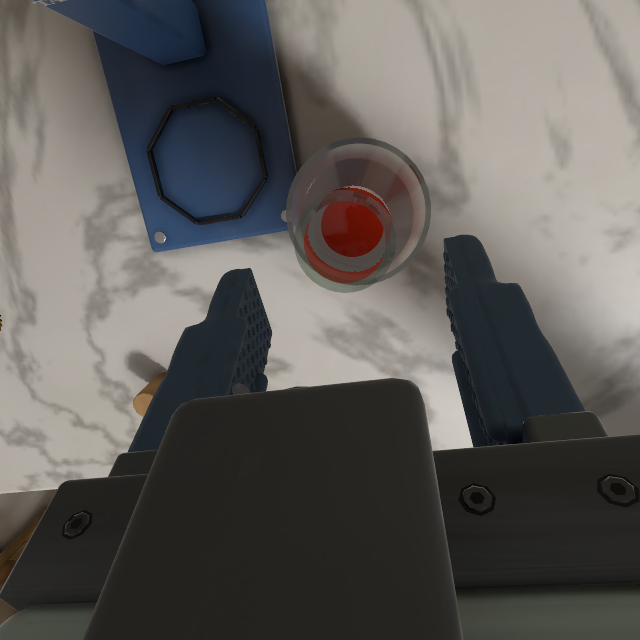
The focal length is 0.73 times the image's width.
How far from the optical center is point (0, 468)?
0.490 meters

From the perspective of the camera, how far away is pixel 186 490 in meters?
0.049

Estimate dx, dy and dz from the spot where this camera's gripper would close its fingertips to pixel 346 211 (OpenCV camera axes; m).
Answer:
(0.002, -0.040, 0.062)

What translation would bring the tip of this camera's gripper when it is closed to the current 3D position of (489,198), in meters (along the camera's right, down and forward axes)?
(0.118, -0.081, 0.200)

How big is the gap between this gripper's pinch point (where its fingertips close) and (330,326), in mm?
245

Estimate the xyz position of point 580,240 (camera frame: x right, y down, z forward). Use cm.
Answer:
(19.8, -6.0, 35.9)

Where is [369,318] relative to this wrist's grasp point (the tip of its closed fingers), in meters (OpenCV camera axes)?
(0.031, 0.009, 0.239)

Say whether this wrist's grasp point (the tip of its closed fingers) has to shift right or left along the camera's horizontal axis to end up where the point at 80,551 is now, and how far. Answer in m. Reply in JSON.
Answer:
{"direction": "left", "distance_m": 0.046}

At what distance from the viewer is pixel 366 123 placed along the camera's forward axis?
0.352 metres

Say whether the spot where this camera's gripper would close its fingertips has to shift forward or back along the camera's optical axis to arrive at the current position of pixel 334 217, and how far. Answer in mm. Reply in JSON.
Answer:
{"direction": "forward", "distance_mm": 63}

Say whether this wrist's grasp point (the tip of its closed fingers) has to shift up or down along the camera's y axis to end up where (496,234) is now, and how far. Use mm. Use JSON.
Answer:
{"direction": "up", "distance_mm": 55}

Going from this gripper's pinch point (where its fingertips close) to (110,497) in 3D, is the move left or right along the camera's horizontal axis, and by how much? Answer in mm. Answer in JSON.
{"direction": "left", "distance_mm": 45}

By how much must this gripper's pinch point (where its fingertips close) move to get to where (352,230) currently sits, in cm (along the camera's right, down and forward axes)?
(0.5, -3.2, 6.4)

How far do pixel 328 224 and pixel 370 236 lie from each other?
0.067 ft

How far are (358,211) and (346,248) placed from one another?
18mm

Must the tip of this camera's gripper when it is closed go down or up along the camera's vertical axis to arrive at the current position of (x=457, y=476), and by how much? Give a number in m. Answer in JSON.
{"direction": "down", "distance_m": 0.033}

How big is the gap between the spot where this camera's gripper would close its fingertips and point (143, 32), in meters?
0.223

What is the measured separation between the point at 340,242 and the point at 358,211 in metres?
0.017

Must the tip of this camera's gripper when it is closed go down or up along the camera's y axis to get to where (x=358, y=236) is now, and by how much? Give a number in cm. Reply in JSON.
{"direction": "up", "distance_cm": 2.9}

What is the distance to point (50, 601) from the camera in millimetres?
67
